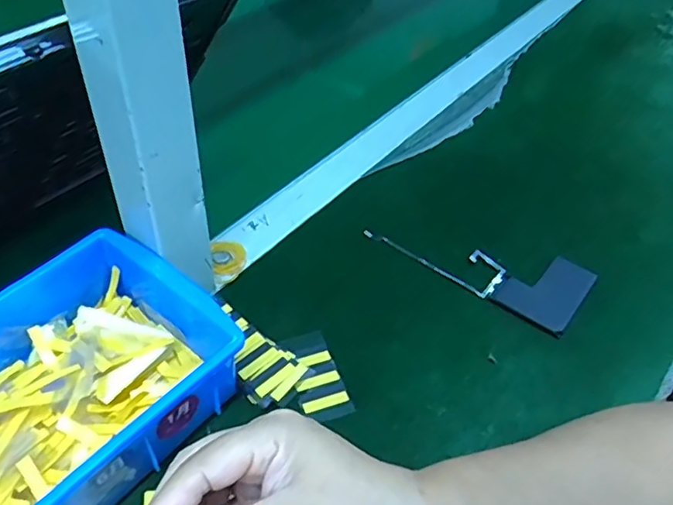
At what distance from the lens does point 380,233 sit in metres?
0.497

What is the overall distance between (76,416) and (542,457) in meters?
0.260

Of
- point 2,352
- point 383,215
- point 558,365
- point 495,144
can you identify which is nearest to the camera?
point 2,352

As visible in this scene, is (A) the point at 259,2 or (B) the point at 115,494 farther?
(A) the point at 259,2

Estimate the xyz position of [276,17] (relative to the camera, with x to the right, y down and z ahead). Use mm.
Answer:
(-169, -666, 1656)

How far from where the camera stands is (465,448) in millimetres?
364

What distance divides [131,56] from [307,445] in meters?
0.199

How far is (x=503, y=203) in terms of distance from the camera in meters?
0.533

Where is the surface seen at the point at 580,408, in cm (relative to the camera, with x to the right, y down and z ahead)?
(16.3, 10.4, 39.1)

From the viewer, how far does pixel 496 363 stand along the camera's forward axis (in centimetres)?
41.3

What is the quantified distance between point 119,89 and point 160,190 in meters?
0.069

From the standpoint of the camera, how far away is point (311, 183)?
20.78 inches

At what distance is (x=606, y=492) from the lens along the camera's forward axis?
10.78 inches

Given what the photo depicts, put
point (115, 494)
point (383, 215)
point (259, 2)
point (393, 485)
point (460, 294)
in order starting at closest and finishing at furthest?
point (393, 485) < point (115, 494) < point (460, 294) < point (383, 215) < point (259, 2)

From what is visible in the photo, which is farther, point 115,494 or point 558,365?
point 558,365

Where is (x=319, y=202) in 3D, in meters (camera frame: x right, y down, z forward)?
(-0.015, -0.044, 0.513)

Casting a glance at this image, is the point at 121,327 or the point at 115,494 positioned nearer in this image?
the point at 115,494

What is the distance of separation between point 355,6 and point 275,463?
5.018 ft

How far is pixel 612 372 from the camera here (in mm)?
413

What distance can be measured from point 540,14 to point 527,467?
65.2 centimetres

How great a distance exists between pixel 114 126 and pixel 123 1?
0.076 metres

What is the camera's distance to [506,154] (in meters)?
0.615

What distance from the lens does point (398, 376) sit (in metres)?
0.396
